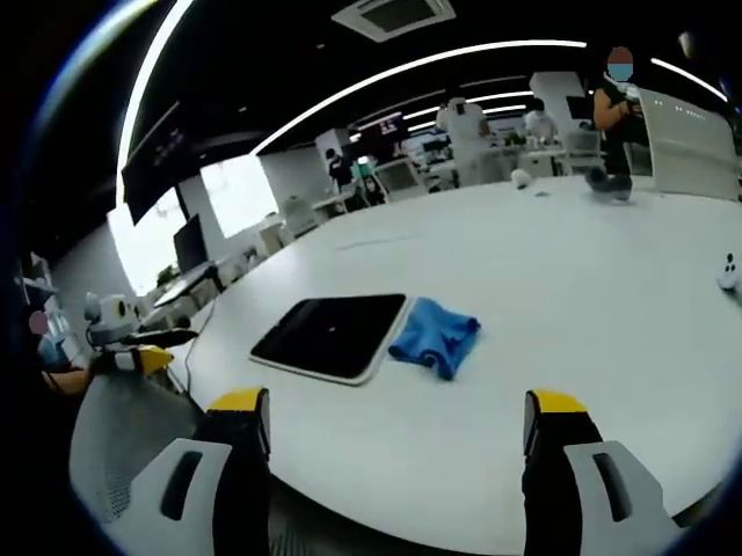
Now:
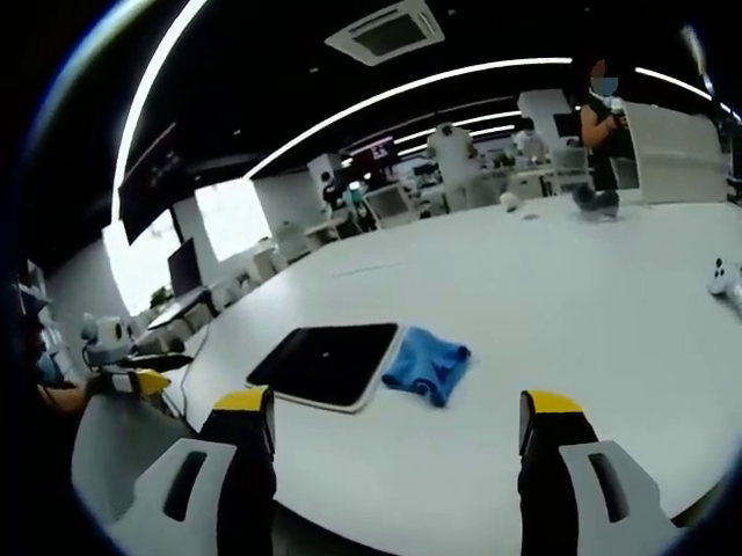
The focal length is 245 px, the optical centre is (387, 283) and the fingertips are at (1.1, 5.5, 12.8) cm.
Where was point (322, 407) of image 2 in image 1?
[327, 379]
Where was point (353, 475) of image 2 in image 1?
[355, 451]
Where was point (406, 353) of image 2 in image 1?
[413, 325]
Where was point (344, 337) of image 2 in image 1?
[351, 308]
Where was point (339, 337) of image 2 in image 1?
[345, 308]
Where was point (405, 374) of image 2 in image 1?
[412, 346]
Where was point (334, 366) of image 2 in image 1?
[340, 338]
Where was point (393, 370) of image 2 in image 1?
[400, 341]
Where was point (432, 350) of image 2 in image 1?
[441, 322]
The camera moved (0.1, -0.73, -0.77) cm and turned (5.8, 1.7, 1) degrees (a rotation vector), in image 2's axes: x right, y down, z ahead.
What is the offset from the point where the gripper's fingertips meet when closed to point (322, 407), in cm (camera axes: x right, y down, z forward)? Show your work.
Same point in image 1: (327, 379)
Lens distortion: too large to triangulate
Depth by eye ≈ 24.4 cm
Right of the camera ≈ -7.2 cm
Down from the camera ≈ 13.9 cm
Offset = (right, down, depth) - fingertips = (-7.2, 13.9, 24.4) - (1.1, 5.5, 12.8) = (-8.3, 8.4, 11.6) cm
Between the fingers? no
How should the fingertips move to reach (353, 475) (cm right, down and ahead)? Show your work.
Same point in image 1: (355, 451)
Lens distortion: too large to triangulate
Depth by eye ≈ 15.8 cm
Right of the camera ≈ -2.9 cm
Down from the camera ≈ 16.1 cm
Offset = (right, down, depth) - fingertips = (-2.9, 16.1, 15.8) - (1.1, 5.5, 12.8) = (-4.0, 10.6, 3.0) cm
Between the fingers? no
